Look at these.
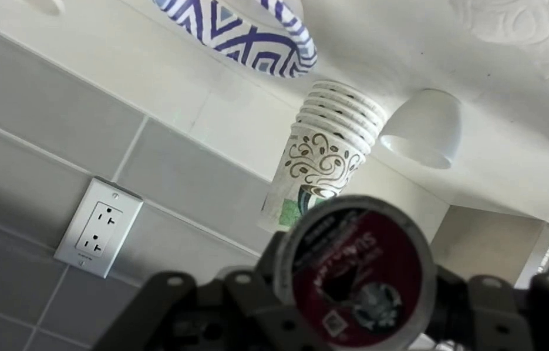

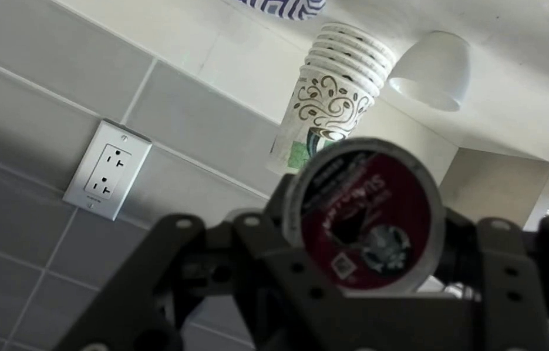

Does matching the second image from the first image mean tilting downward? yes
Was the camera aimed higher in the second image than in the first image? no
